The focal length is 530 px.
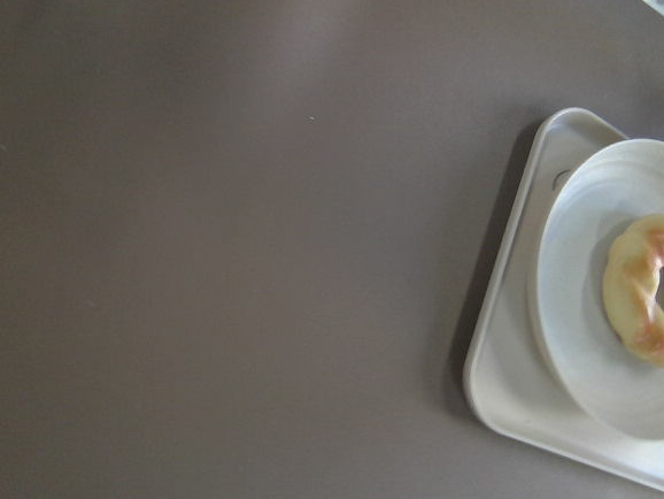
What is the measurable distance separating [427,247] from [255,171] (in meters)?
0.108

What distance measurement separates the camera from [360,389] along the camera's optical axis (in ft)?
0.928

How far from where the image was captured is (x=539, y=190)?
34.6cm

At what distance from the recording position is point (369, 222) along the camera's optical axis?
293 millimetres

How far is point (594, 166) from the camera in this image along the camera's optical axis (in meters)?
0.359

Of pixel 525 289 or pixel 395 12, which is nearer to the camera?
pixel 395 12

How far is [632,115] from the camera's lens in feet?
1.279

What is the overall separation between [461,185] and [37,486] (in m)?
0.263

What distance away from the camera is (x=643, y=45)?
15.88 inches

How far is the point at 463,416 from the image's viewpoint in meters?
0.309

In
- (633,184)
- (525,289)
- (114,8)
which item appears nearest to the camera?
(114,8)

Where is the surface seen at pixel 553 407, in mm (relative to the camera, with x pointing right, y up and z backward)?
(138, -99, -333)

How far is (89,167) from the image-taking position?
0.239 m

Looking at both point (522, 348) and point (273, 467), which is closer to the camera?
point (273, 467)

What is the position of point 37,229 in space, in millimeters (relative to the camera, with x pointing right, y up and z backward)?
(-126, 9, -229)

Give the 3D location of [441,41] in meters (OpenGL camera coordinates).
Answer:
(0.066, 0.125, -0.324)

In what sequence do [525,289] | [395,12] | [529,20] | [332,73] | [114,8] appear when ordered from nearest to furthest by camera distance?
[114,8] → [332,73] → [395,12] → [525,289] → [529,20]

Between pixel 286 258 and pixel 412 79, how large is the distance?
0.131 metres

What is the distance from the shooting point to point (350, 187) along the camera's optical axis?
0.290 m

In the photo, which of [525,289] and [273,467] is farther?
[525,289]

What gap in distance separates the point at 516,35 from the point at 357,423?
264 millimetres

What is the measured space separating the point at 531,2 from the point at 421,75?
110 millimetres

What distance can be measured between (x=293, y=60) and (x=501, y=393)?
0.224 metres
